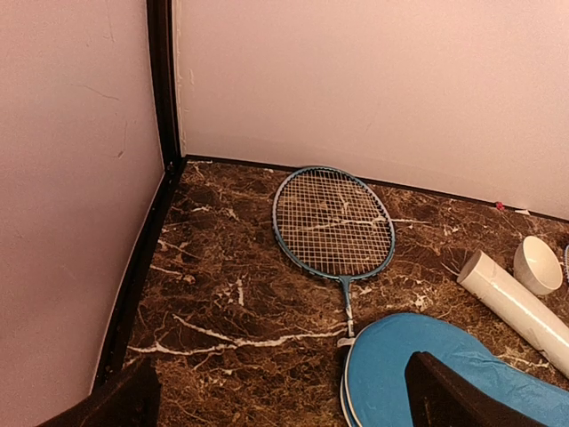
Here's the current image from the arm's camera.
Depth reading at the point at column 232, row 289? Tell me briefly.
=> Roughly 39.3 cm.
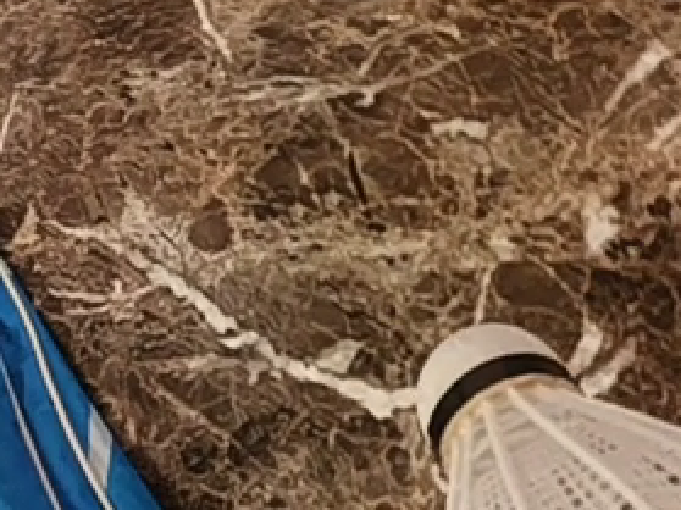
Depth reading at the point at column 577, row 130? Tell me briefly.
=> Roughly 20.3 cm.
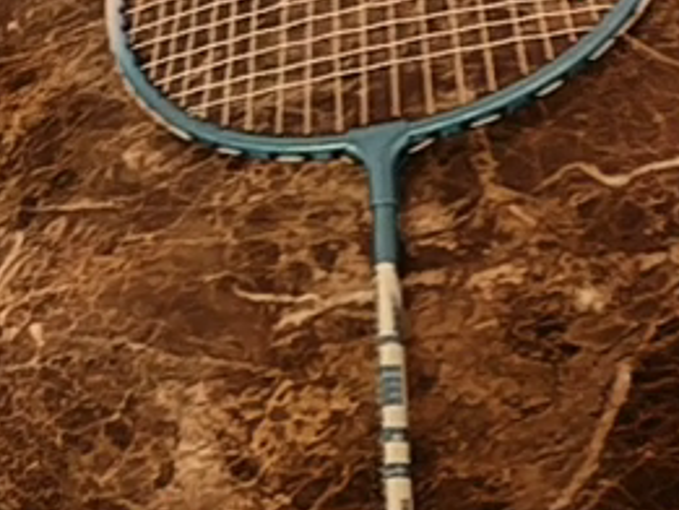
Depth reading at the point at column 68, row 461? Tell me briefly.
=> Roughly 24.9 cm.
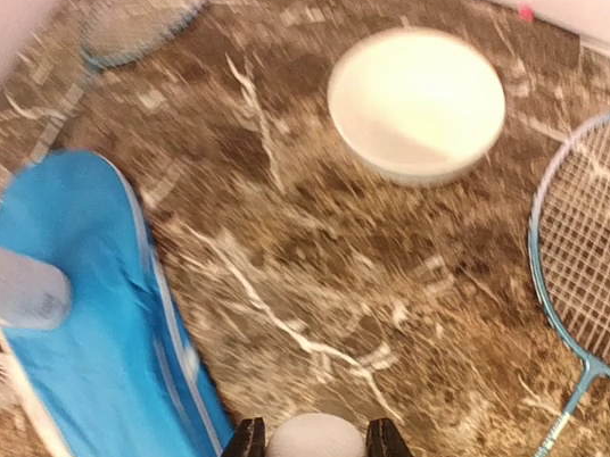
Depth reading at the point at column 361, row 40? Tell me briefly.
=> Roughly 34.4 cm.
